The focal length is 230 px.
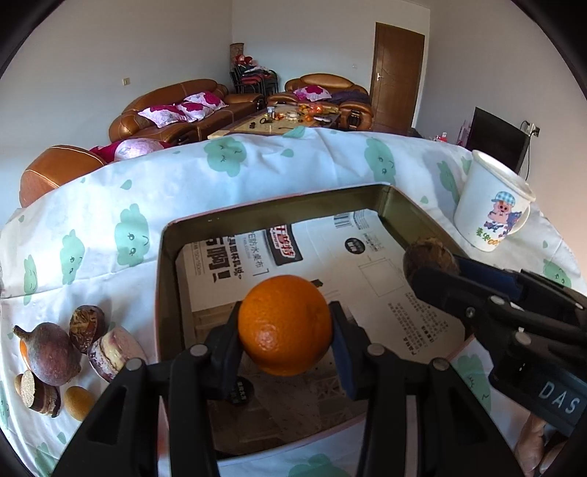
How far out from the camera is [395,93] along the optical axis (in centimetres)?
297.5

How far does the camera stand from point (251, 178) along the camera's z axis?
20.6cm

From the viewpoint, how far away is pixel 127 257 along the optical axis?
0.585 feet

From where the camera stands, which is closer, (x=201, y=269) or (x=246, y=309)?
(x=246, y=309)

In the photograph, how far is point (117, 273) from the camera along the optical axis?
6.54 inches

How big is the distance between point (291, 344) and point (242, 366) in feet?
0.204

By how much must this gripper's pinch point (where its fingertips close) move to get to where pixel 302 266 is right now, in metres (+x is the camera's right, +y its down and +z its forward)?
(0.013, -0.022, 0.048)

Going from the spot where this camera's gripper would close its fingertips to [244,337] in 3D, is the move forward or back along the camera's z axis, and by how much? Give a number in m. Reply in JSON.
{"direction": "back", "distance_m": 0.045}

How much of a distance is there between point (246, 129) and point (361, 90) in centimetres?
265.9

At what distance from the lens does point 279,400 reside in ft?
0.358

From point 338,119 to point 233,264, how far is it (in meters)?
2.270

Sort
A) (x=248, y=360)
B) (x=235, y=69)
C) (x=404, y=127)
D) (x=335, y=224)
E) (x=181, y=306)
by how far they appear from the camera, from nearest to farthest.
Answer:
(x=248, y=360) < (x=181, y=306) < (x=335, y=224) < (x=235, y=69) < (x=404, y=127)

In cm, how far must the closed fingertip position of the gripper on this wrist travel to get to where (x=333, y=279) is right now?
5.5

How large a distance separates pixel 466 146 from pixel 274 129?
1765 mm

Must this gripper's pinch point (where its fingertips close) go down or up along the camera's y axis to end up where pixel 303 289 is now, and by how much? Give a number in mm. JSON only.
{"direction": "up", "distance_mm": 19}

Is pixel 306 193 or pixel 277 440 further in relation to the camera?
pixel 306 193

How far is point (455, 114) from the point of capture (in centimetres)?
187.6

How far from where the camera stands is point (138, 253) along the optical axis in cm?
18.2

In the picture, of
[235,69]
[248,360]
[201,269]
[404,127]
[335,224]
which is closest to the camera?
[248,360]

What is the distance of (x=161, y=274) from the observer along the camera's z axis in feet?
0.395

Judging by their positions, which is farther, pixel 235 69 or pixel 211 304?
pixel 235 69

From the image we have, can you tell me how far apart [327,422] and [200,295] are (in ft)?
0.401

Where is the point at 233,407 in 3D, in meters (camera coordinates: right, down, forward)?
(-0.031, 0.090, 0.104)

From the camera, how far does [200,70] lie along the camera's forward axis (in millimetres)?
2456

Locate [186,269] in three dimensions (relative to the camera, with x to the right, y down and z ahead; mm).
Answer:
(-79, 15, 164)

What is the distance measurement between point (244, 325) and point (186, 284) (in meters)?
0.094

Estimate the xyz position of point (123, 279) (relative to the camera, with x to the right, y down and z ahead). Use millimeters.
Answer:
(-148, 25, 163)
